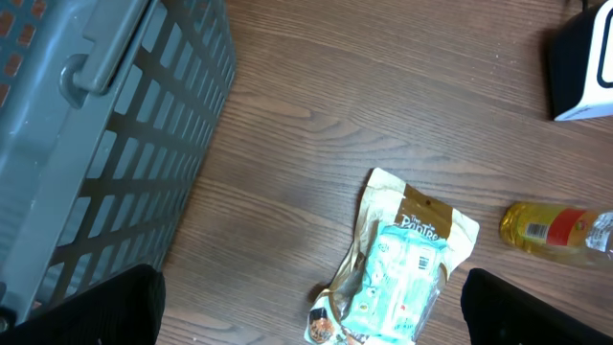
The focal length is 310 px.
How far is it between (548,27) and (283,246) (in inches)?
17.83

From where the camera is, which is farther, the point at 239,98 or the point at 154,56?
the point at 239,98

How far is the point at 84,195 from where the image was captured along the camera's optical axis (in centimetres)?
16.3

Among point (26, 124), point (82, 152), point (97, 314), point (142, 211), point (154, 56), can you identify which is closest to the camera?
point (97, 314)

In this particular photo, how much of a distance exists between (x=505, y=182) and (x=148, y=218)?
414 millimetres

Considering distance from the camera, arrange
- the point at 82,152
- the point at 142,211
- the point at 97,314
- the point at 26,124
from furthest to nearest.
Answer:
the point at 26,124, the point at 142,211, the point at 82,152, the point at 97,314

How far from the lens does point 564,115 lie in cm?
38.0

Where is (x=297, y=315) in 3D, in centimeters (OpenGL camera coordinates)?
(-1.3, -17.7, -38.5)

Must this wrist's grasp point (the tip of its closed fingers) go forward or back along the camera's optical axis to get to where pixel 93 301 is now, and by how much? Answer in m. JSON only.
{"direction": "back", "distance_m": 0.026}

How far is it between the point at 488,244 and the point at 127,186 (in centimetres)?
40.5

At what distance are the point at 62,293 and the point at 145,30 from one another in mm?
152

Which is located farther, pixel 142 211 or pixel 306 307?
pixel 306 307

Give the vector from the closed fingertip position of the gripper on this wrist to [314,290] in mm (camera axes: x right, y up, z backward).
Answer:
(10, -113, -292)

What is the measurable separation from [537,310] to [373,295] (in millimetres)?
293

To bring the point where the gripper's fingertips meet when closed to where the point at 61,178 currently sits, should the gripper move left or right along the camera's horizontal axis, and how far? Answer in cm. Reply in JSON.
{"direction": "left", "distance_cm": 11.0}

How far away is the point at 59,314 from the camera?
63mm

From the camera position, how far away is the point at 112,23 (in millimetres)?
130

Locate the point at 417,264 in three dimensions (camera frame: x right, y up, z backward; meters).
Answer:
(0.119, -0.099, -0.338)

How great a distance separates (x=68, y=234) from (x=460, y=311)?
16.32 inches

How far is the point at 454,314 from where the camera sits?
0.387 meters

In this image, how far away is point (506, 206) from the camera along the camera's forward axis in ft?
1.297

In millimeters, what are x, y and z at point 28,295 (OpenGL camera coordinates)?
(-123, -54, -135)

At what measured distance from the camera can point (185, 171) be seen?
0.324 meters

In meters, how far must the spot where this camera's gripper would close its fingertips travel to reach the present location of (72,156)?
0.121

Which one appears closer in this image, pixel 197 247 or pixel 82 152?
pixel 82 152

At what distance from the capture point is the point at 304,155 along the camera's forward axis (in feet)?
1.302

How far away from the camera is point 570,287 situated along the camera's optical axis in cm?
39.0
